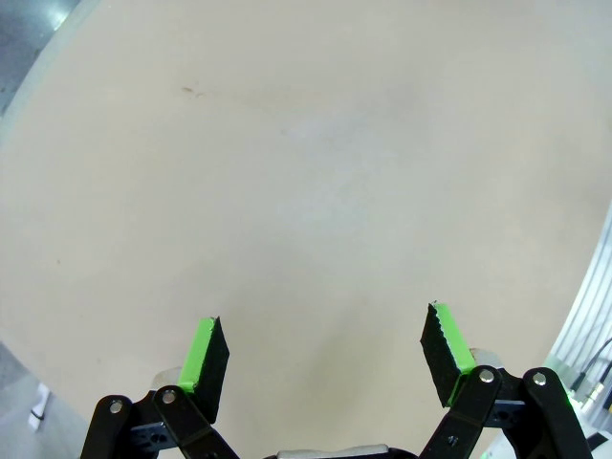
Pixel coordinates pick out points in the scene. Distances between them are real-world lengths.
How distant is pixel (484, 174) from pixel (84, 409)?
I'd say 448 millimetres.
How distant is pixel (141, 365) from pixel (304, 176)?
I'd say 219 millimetres.
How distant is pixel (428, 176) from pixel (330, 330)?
I'd say 154 millimetres.
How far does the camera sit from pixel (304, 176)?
Somewhere near 278 millimetres.
